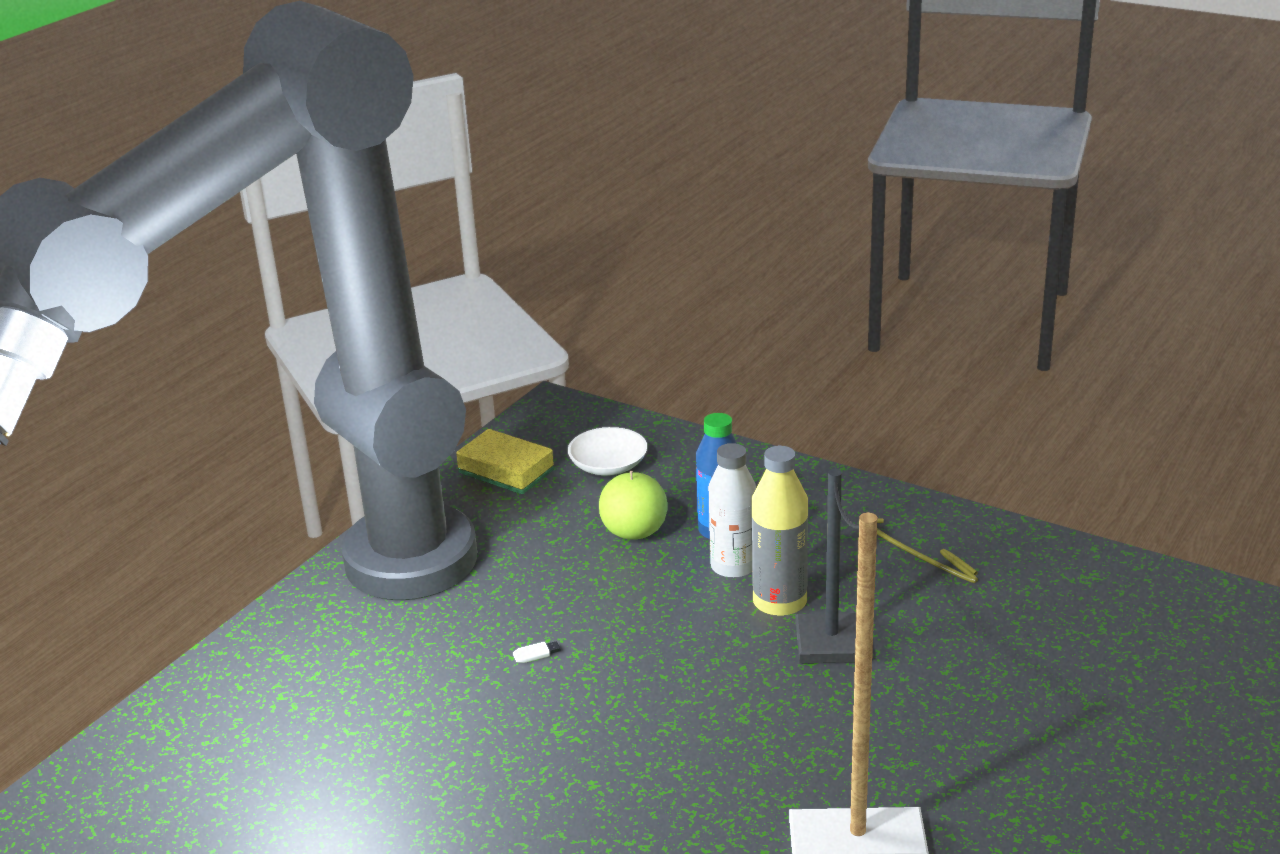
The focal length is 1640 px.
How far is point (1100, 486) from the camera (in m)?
3.226
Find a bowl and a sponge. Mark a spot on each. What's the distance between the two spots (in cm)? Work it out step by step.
Bowl: at (607, 450), depth: about 196.0 cm
Sponge: at (505, 461), depth: about 190.1 cm
Gap across the image: about 11.8 cm
Depth gap = 196.0 - 190.1 = 5.9 cm
Total distance = sqrt(gap across the image^2 + depth gap^2) = sqrt(11.8^2 + 5.9^2) = 13.2 cm
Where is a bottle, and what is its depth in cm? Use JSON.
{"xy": [731, 513], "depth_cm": 169.6}
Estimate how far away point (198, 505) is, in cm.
331.2
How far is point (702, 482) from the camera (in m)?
1.768
